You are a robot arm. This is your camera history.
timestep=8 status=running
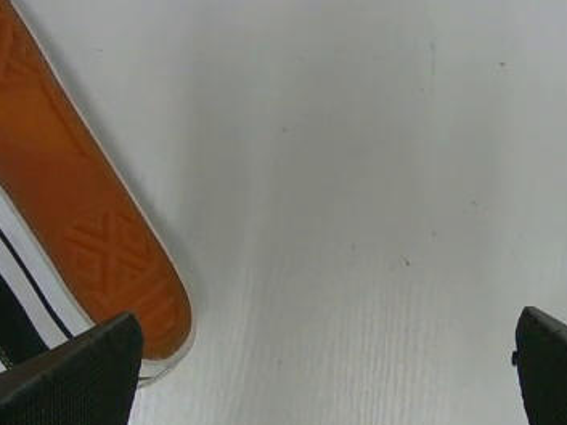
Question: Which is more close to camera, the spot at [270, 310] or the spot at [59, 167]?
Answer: The spot at [59, 167], I think.

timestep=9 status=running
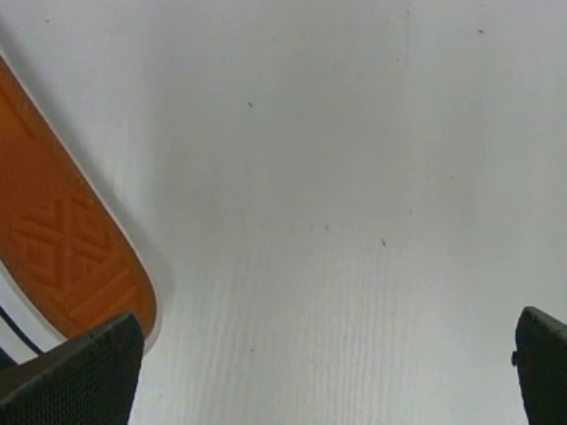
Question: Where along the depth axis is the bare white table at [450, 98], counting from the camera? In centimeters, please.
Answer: The depth is 30.1 cm.

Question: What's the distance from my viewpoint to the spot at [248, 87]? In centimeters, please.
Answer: It's roughly 28.6 cm from the lens.

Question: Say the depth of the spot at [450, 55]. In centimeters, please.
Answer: Roughly 30.0 cm from the viewpoint.

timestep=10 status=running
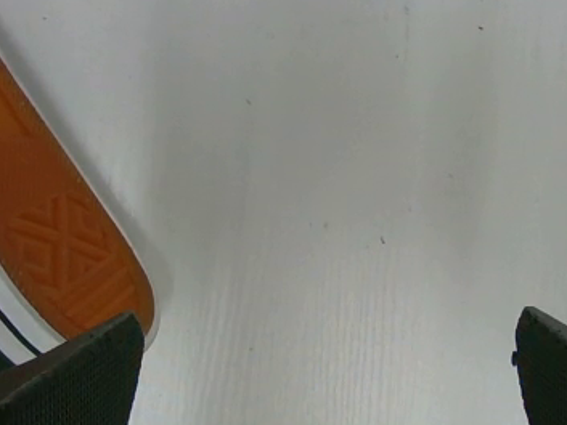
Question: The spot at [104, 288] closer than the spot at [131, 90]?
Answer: Yes.

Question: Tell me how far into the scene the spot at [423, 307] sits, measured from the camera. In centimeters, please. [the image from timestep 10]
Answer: Maybe 30.2 cm.

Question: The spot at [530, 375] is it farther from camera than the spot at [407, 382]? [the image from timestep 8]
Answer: No.

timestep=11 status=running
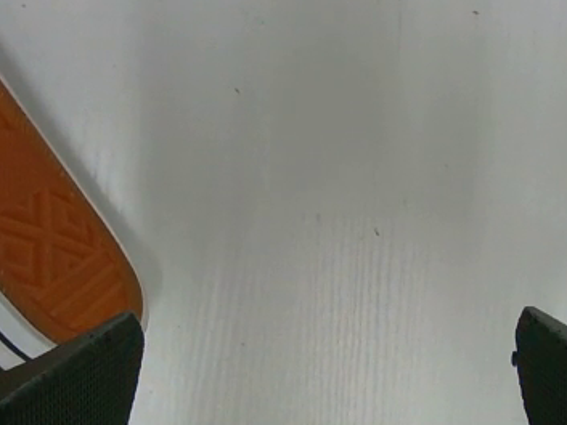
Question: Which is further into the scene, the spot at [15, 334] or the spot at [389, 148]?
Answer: The spot at [389, 148] is farther.

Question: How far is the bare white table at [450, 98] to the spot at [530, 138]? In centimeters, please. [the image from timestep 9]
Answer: Roughly 4.7 cm in a straight line.

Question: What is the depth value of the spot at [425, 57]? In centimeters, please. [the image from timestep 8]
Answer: I'd say 31.0 cm.

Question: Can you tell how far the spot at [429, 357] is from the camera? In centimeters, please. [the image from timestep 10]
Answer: Looks like 30.3 cm.

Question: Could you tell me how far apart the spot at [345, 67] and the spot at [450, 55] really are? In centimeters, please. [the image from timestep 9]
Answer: Approximately 5.2 cm.

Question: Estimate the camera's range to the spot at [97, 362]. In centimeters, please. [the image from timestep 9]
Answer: Close to 12.4 cm.

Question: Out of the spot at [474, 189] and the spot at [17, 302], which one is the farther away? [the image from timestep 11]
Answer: The spot at [474, 189], by depth.

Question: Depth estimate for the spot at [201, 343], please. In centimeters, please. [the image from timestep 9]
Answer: About 28.7 cm.

